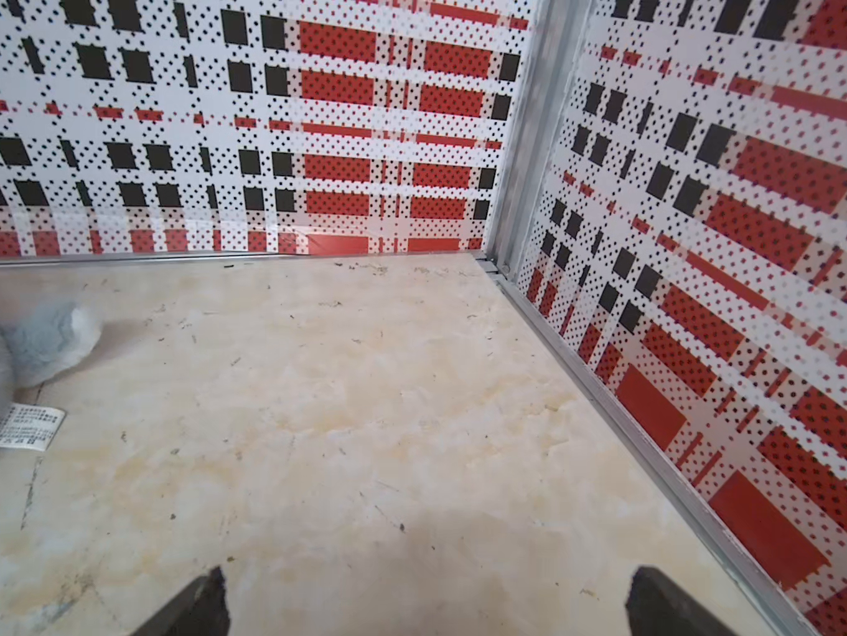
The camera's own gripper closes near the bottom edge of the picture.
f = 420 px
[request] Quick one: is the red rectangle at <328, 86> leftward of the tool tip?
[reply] Yes
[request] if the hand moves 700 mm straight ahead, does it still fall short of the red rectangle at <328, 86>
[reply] No
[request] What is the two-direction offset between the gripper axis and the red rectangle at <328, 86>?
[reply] 90 mm left and 135 mm up
